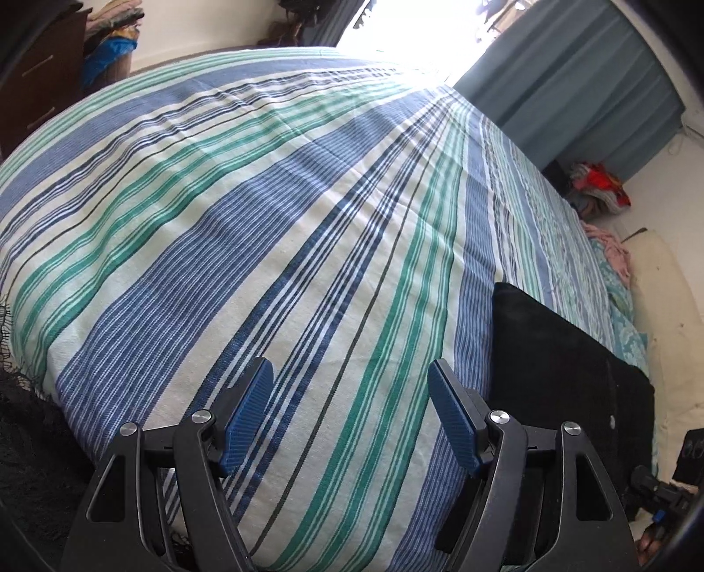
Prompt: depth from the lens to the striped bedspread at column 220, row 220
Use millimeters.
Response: 162 millimeters from the camera.

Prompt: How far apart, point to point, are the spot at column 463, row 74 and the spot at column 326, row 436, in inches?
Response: ~99.6 inches

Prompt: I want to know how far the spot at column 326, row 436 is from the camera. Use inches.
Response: The camera is 5.0 inches from the spot at column 326, row 436.

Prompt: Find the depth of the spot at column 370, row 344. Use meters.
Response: The camera is 0.168 meters from the spot at column 370, row 344.

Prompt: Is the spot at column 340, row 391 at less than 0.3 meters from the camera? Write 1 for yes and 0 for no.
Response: 1

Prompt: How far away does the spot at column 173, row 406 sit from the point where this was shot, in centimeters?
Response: Roughly 10.2 centimeters.

